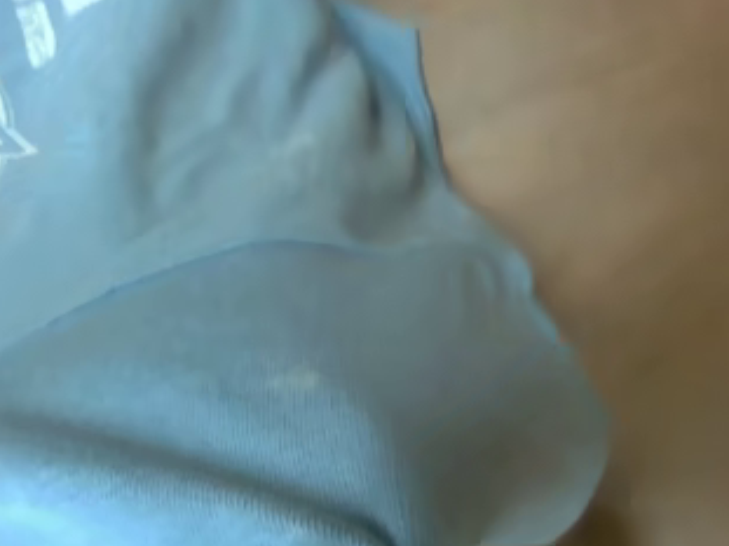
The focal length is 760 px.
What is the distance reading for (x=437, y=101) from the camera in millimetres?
373

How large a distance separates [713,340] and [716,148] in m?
0.090

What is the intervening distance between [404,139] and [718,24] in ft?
0.500

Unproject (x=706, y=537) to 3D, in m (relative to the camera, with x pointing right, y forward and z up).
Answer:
(0.168, 0.357, -0.130)

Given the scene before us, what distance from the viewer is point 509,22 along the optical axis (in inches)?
14.36

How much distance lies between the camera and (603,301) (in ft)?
1.188

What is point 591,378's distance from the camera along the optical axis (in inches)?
14.35

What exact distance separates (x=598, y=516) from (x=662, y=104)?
201 millimetres

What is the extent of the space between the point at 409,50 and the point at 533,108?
0.217 ft

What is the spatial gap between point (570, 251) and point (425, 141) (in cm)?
8.8

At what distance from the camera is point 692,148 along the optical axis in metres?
0.351

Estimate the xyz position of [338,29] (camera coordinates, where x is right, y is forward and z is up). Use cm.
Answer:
(-1.2, 37.5, 11.7)

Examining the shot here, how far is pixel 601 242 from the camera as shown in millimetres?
361

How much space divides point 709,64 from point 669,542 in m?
0.229

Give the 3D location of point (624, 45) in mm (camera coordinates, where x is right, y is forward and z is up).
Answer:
(121, 355, 105)

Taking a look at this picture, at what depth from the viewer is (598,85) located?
1.175ft

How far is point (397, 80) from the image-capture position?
0.375 meters

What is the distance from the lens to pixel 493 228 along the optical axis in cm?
37.0
